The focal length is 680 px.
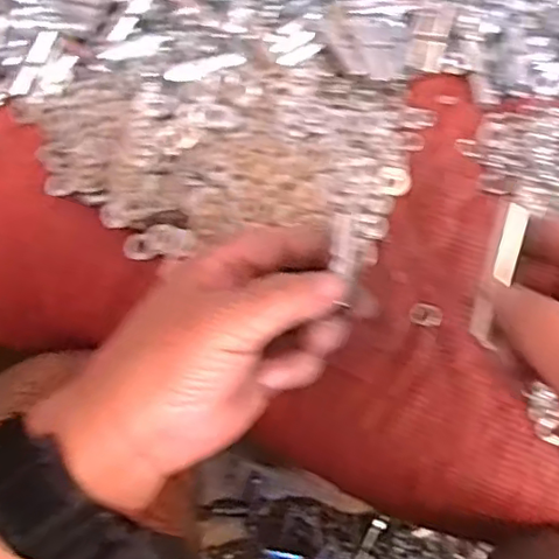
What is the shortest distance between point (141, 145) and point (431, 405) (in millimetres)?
214

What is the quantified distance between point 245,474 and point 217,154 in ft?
1.377

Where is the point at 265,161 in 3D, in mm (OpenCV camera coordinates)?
(-8, -68, 386)

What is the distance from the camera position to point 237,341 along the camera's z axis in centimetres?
28.0

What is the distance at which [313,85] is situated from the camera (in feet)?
1.339

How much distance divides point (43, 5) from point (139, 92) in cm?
8.5

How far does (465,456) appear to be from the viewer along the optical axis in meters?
0.352

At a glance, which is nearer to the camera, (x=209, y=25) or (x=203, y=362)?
(x=203, y=362)

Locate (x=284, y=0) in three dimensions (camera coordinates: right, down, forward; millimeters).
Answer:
(3, -172, 412)

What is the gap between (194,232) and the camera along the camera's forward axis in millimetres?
381

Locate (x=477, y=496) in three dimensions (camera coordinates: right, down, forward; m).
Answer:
(0.103, 0.113, 0.355)

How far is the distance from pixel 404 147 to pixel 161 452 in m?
0.223

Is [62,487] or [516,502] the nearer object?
[62,487]

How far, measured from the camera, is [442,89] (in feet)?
1.348

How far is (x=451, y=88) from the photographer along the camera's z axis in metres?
0.410

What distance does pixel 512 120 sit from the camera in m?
0.398

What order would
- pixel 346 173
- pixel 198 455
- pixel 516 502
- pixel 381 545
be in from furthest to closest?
pixel 381 545
pixel 346 173
pixel 516 502
pixel 198 455

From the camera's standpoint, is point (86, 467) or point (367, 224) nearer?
point (86, 467)

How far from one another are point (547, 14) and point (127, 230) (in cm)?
27.8

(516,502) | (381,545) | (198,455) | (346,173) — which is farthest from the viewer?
(381,545)

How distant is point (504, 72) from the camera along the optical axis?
15.77 inches

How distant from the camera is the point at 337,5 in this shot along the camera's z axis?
41.6 centimetres

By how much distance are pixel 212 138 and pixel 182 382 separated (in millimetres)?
164
